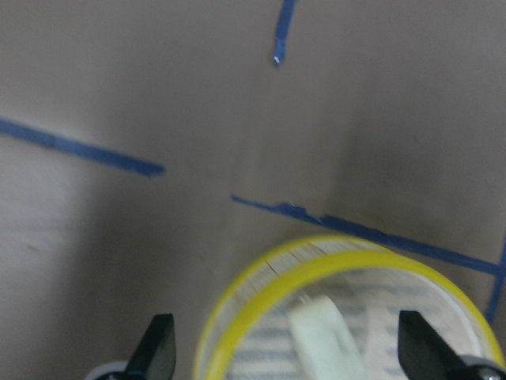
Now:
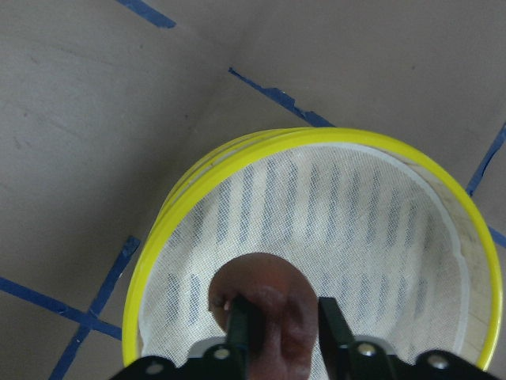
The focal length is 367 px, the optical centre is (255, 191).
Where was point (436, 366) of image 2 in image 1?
on the gripper
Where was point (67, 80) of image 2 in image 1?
[69, 258]
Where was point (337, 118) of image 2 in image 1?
[352, 213]
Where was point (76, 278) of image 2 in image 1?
out of view
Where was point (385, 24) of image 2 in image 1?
[378, 106]
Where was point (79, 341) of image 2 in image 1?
out of view
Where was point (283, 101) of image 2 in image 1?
[294, 213]
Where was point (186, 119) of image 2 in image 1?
[200, 260]
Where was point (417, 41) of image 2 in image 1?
[414, 114]
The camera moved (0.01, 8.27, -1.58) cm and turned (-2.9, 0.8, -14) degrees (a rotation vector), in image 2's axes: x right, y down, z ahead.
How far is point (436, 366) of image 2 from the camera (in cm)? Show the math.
Match in image 1: it moves with the camera, so can't triangulate
Depth by eye ≈ 10.3 cm
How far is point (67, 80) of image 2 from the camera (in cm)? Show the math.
Match in image 1: (69, 258)
Lens distortion: small
With the camera's turn undone = (69, 258) rotated by (2.9, -0.8, 14) degrees = (55, 192)
Shift in y = 192 - 80 = 112 px
Pixels from centre = 192 - 191 = 1 px
Depth = (focal length * move down - pixels from centre * move ahead) / shift = (367 * 8.27 - 1 * (-1.58)) / 112 = (3035.09 - (-1.58)) / 112 = 3036.67 / 112 = 27.1 cm
